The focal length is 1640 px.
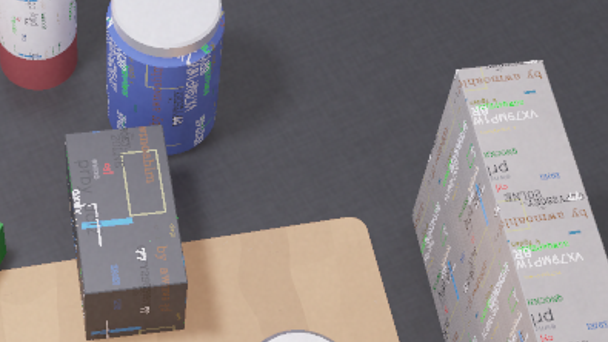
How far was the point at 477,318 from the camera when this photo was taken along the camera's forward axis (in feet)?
3.545

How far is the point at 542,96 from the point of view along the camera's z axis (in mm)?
1055

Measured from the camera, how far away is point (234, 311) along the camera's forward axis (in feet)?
3.819

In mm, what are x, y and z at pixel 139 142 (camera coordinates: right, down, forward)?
(-115, -20, 1144)

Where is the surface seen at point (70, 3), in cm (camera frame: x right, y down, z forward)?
(-16.9, -12.1, 118.4)

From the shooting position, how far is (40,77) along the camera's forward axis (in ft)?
4.048

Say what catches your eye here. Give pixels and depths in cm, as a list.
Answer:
- box [125, 233]: 110.6 cm

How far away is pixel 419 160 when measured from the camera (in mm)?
1247

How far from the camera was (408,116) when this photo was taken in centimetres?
126.8

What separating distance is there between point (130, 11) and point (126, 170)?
10.9 cm

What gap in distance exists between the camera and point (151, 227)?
1110mm

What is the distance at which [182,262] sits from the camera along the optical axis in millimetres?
1098
